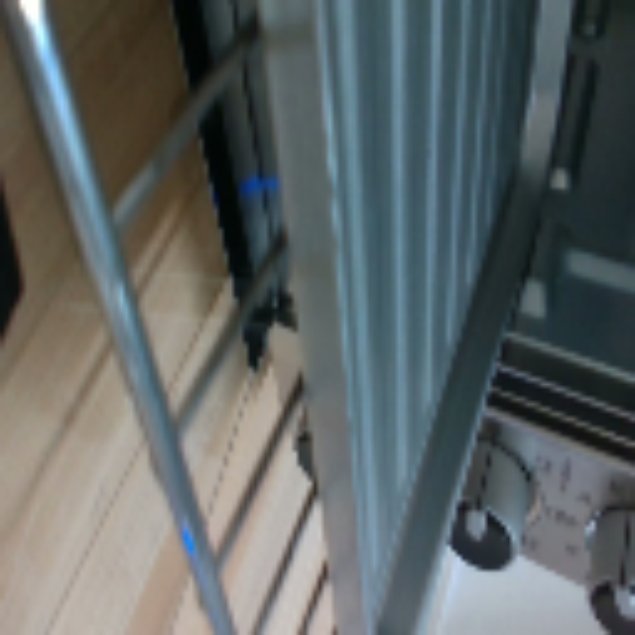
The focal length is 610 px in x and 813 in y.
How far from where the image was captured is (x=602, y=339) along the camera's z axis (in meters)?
0.22

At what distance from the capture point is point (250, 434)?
1.035 feet

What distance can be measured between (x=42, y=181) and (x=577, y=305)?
0.603 ft

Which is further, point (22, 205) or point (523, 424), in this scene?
point (523, 424)

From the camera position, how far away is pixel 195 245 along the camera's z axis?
22.8 centimetres

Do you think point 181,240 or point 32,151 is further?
point 181,240

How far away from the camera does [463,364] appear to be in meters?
0.21

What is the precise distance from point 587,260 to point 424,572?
12.2cm

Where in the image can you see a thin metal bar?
(126, 324)

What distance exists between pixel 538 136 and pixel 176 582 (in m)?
0.20

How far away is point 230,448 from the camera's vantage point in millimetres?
296

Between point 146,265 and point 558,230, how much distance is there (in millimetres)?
160

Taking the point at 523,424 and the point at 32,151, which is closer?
the point at 32,151

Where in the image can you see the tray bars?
[121,305]

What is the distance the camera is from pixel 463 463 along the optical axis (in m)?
0.19

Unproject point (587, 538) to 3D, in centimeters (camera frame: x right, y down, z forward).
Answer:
(10.3, 6.3, 23.5)

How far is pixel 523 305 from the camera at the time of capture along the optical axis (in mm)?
231

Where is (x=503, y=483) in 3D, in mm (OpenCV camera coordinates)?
(69, 47, 230)

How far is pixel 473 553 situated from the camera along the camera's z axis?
24.0cm
